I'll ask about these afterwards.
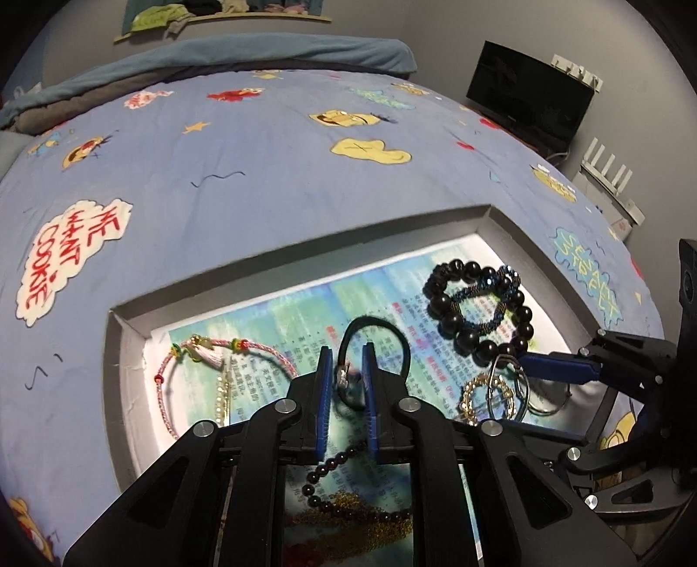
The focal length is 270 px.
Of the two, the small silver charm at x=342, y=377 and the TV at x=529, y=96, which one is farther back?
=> TV
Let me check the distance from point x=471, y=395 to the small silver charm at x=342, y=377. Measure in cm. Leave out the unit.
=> 8
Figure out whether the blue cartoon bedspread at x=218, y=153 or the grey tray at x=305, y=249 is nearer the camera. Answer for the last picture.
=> grey tray
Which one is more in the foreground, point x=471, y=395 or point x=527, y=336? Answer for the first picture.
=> point x=471, y=395
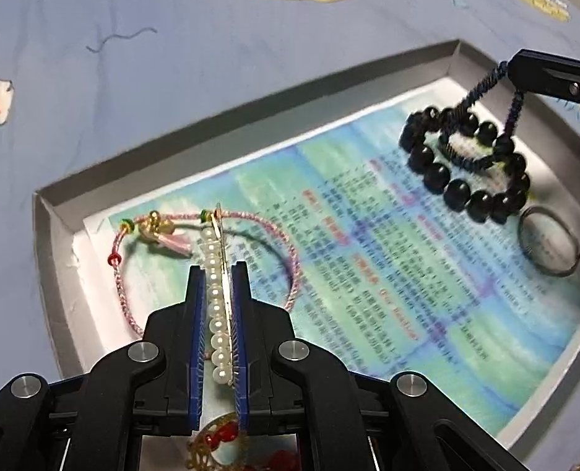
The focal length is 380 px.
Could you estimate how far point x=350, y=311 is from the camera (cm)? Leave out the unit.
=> 16
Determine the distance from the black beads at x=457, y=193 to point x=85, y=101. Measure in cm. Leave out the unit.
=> 23
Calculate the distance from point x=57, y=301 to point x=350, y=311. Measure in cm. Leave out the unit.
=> 12
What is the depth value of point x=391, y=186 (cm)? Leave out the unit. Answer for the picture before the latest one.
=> 26
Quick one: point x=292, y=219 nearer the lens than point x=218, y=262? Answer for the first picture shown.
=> No.
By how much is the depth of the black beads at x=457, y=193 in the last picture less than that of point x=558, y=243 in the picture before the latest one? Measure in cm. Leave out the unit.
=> 7
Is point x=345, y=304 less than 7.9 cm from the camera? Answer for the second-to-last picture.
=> No.
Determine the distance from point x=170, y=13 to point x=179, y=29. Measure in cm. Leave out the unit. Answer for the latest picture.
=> 3
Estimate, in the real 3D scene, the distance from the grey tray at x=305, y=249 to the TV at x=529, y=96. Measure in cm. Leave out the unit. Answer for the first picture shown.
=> 157
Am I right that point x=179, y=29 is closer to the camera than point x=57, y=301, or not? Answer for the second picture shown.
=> No.
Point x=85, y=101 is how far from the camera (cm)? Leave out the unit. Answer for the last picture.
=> 21
